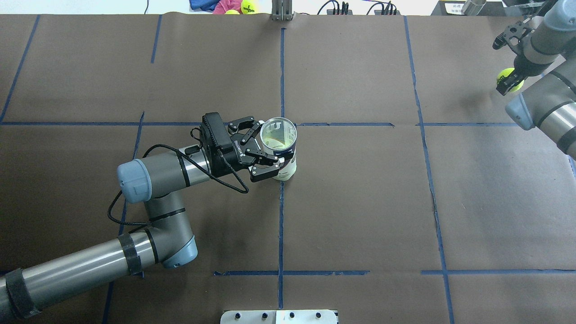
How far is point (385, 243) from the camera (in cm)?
78.5
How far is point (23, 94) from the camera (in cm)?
92.3
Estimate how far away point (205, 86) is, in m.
0.939
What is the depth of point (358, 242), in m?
0.786
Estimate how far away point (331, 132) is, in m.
0.891
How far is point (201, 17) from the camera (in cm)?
103.3
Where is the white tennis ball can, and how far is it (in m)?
(279, 135), 0.740 m
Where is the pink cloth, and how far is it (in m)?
(222, 6), 1.159 m
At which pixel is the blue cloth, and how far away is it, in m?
(208, 5), 1.173 m
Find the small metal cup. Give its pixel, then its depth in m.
(470, 7), 1.077 m
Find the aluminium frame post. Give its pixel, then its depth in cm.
(281, 10), 99.0 cm
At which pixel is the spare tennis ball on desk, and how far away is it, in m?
(248, 6), 1.123 m
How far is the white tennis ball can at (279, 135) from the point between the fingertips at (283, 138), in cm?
5.6
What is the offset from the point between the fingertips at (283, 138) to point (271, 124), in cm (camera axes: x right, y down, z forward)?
-2.6, -3.1, 0.7
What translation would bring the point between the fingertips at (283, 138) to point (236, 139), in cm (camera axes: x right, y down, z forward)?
-9.6, 0.6, -3.8
